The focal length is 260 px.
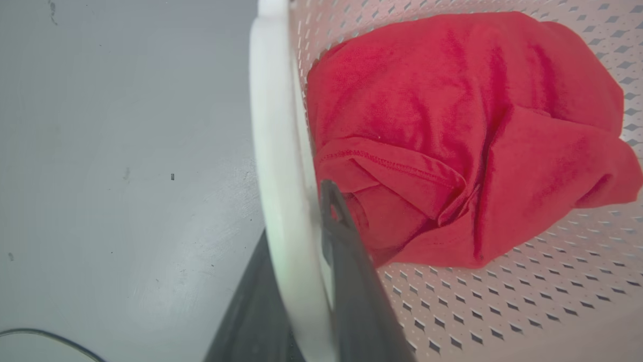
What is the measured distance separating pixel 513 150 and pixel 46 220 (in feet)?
2.09

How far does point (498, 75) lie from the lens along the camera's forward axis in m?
0.23

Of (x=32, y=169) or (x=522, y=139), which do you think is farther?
(x=32, y=169)

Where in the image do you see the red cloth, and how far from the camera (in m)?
(458, 136), 0.240 m

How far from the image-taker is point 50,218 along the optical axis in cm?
39.7

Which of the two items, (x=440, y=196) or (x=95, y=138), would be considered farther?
(x=95, y=138)

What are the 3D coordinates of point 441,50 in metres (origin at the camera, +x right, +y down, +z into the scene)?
(0.111, -0.121, 0.237)

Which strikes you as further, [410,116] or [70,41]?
[70,41]

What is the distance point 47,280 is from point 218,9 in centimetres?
52.2

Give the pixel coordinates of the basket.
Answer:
[511,319]

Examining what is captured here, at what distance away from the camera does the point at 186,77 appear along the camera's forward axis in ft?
1.27

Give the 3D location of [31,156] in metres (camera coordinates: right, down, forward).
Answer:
(-0.464, -0.039, 0.387)

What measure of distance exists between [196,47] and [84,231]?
1.110 feet

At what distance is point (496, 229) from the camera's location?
247mm

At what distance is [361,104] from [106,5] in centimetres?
44.9

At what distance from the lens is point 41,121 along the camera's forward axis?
38.5 centimetres

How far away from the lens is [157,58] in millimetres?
390

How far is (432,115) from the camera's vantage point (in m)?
0.24

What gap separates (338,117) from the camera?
239 millimetres
